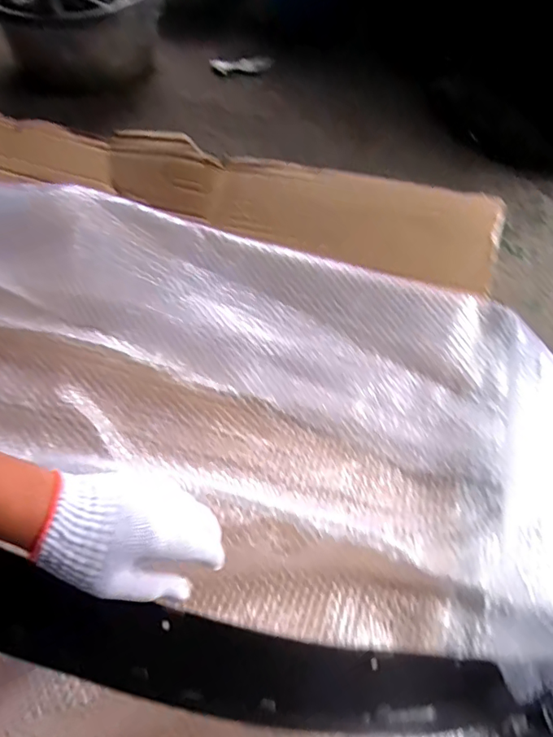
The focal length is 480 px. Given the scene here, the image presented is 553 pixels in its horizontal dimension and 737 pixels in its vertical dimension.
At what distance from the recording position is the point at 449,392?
0.669 m

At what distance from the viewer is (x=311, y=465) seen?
0.628 m

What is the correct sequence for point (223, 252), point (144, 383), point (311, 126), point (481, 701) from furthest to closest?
1. point (311, 126)
2. point (223, 252)
3. point (144, 383)
4. point (481, 701)

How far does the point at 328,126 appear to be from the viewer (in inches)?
33.98

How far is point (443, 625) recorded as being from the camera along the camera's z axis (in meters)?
0.542

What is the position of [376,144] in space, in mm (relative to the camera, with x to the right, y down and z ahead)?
(192, -429, 919)

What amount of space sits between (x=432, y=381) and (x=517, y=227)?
40.7 centimetres

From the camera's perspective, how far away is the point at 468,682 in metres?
0.493

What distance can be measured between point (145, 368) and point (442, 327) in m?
0.433

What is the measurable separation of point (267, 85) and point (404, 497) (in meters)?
0.902

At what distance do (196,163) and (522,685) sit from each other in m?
0.818

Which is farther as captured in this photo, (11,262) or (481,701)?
(11,262)

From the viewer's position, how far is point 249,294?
73.2 centimetres

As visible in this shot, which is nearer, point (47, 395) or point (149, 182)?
point (47, 395)

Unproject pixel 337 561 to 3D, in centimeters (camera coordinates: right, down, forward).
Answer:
(7.2, 22.7, 56.5)

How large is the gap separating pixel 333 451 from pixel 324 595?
0.174 m

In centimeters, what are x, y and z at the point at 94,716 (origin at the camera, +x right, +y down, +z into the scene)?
(-18.7, 35.7, 49.3)

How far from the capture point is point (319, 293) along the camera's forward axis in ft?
2.369

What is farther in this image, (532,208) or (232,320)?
(532,208)

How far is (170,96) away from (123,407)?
0.722m

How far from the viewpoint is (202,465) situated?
0.622 m

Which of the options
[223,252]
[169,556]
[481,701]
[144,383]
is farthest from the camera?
[223,252]

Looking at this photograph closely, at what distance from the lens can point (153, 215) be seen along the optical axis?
75.5cm
